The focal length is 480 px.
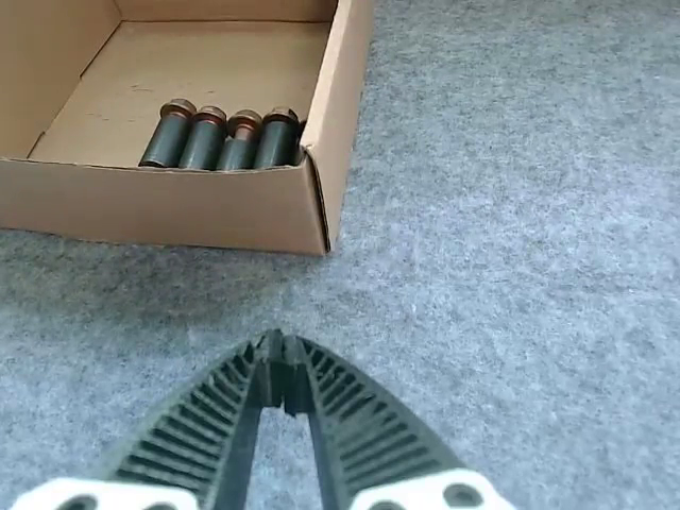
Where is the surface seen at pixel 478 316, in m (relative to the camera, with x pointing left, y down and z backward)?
(-0.057, 0.026, -0.189)

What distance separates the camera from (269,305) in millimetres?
201

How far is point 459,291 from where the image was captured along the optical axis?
195mm

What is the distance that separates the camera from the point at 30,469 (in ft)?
0.583

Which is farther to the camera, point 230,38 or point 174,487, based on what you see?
point 230,38

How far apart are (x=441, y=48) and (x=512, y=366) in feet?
0.628

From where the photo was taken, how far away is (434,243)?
0.208 m

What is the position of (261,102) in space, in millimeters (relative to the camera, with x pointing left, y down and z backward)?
(39, -82, -270)

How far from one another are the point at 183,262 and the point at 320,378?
0.413ft

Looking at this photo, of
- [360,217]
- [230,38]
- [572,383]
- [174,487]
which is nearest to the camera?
[174,487]

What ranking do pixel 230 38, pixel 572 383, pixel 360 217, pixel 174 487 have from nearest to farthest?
1. pixel 174 487
2. pixel 572 383
3. pixel 360 217
4. pixel 230 38

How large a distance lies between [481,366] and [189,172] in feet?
0.414

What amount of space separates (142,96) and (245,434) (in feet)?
0.817

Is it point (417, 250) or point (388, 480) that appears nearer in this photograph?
point (388, 480)

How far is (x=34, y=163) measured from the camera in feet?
0.572

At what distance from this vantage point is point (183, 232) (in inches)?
8.24

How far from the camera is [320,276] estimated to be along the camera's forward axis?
8.08 inches

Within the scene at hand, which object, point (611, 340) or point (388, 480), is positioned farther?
point (611, 340)

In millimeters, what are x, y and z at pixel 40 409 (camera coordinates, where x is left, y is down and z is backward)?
(115, 63, -191)

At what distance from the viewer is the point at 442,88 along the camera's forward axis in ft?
0.855

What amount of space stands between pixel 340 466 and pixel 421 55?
0.821ft

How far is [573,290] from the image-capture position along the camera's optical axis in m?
0.190

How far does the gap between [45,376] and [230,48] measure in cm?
21.7
